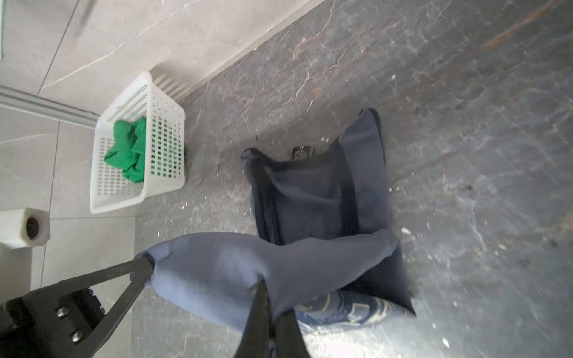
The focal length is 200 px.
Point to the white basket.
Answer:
(118, 202)

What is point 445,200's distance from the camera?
0.699 feet

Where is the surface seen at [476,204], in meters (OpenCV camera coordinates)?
(0.200, 0.024, 0.199)

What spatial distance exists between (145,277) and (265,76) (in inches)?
13.26

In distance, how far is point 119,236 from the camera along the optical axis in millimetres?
646

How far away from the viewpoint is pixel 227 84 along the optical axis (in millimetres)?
431

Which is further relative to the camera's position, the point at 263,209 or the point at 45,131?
the point at 45,131

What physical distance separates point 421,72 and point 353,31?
0.11 metres

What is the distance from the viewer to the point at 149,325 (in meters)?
0.52

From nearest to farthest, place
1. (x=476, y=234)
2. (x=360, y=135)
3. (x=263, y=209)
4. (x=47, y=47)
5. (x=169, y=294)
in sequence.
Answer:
(x=169, y=294) < (x=476, y=234) < (x=360, y=135) < (x=263, y=209) < (x=47, y=47)

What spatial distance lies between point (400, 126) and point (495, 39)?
109 millimetres

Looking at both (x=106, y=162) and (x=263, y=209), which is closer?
(x=263, y=209)

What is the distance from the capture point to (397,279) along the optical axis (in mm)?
223

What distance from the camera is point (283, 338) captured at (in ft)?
0.21

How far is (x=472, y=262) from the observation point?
197mm

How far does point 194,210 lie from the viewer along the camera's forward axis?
452 mm

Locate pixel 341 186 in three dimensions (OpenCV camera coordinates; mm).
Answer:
(86, 10, 265)

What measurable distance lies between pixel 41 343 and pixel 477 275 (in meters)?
0.37
